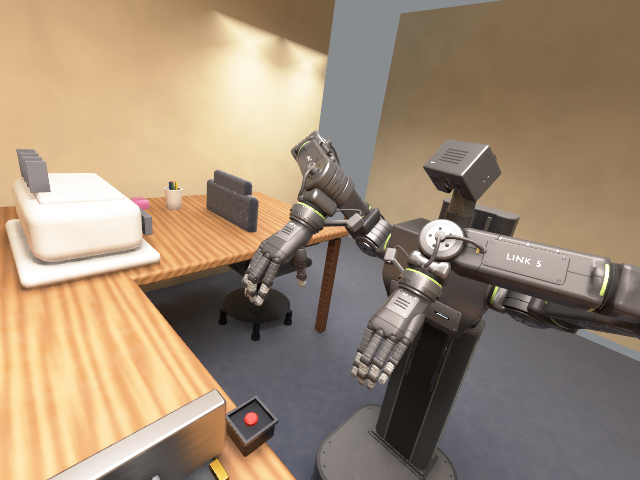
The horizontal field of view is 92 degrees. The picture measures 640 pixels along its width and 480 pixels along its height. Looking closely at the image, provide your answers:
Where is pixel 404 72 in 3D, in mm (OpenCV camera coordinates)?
(967, -1918, 3535)

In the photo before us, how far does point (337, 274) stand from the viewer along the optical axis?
312.3 centimetres

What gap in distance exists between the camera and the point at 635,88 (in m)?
2.334

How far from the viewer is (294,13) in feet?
8.111

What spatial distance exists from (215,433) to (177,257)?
0.897m

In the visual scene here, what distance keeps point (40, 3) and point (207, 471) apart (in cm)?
216.7

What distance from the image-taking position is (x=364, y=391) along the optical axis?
5.800ft

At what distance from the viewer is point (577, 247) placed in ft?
8.931

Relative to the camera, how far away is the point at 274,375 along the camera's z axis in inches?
70.29

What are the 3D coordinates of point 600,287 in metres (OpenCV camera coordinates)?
(0.330, 0.056, 0.364)

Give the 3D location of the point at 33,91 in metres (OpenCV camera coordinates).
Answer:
(-1.469, -0.762, 1.584)

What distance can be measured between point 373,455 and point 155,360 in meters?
0.898

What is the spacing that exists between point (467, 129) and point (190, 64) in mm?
2632

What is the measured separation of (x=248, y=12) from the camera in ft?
7.266

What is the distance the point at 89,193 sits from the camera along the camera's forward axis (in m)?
1.070

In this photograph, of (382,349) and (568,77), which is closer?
(382,349)

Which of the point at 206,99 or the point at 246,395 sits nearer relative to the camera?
the point at 246,395

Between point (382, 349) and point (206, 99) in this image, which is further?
point (206, 99)

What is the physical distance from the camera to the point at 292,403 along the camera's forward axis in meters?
1.626

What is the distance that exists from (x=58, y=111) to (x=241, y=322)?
5.350ft

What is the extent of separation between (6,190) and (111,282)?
3.924 feet

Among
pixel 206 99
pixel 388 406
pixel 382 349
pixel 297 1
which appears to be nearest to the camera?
pixel 382 349

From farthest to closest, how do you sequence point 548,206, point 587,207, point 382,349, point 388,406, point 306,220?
point 548,206, point 587,207, point 388,406, point 306,220, point 382,349
